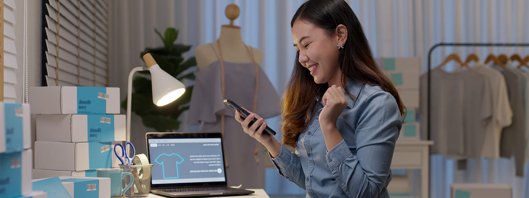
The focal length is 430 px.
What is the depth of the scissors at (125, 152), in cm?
149.1
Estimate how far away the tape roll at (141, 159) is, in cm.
152.7
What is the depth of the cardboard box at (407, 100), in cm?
341.8
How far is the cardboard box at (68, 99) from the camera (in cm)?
138.4
